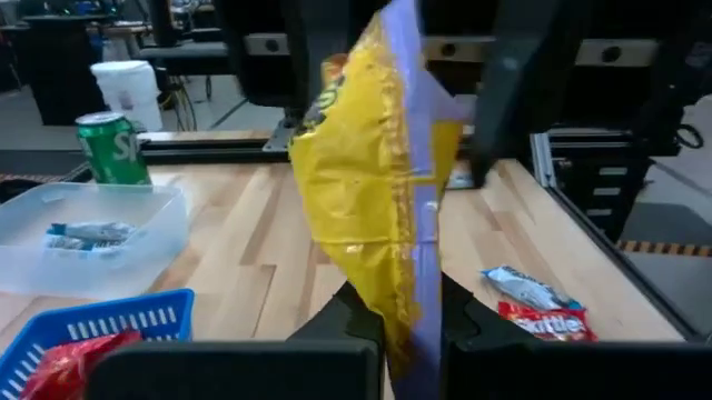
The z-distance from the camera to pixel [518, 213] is 19 inches.
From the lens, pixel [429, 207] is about 3 inches away.
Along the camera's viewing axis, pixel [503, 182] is 22 inches out.
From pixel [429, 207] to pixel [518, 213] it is 18 inches.
